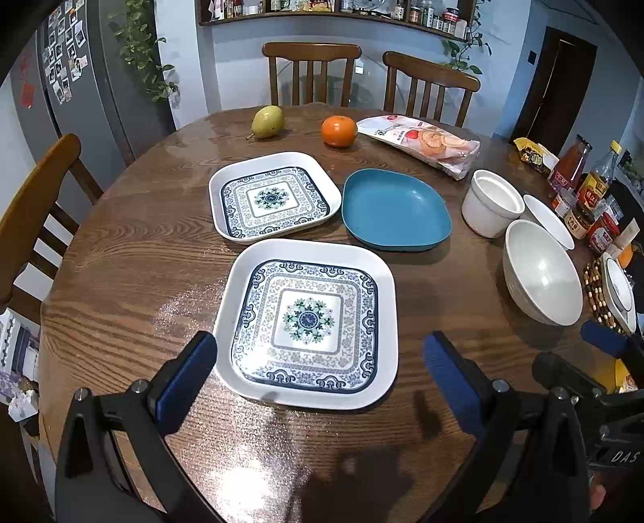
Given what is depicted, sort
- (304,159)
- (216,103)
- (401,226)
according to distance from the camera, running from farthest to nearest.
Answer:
1. (216,103)
2. (304,159)
3. (401,226)

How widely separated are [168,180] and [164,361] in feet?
0.952

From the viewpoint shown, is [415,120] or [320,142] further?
[415,120]

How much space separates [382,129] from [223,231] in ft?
1.108

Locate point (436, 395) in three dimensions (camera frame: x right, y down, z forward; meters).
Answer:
(0.097, 0.113, 0.173)

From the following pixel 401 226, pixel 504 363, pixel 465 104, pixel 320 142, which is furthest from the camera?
pixel 465 104

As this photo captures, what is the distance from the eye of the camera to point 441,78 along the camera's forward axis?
2.376ft

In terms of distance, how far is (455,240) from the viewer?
0.276 meters

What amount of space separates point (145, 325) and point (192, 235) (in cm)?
11.8

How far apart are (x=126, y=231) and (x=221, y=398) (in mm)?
265

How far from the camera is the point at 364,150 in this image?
0.382m

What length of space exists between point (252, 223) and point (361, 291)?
0.141 m

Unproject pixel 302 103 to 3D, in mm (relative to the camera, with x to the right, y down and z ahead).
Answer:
(-105, -789, 1029)

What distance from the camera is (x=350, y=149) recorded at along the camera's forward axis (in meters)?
0.381

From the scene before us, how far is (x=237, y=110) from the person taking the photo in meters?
0.496

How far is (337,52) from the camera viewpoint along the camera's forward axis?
0.779 meters

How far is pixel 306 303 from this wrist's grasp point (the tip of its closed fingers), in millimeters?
88

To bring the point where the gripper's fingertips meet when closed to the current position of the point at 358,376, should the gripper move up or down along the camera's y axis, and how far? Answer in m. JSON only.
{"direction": "down", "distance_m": 0.056}

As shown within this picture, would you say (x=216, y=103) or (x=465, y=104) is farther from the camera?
(x=216, y=103)

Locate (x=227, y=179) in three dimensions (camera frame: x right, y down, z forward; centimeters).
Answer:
(-13.2, -11.5, 30.8)

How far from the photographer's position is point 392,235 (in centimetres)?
27.1

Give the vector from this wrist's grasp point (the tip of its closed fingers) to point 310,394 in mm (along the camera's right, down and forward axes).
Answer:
(-9, 65, 40)

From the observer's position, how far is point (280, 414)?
0.534 feet

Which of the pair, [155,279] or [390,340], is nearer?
[390,340]

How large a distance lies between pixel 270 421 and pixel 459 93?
5.373 feet

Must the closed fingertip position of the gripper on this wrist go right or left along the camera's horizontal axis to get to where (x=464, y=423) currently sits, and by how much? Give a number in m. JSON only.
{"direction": "right", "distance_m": 0.050}

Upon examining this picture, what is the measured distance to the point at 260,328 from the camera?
20.1cm
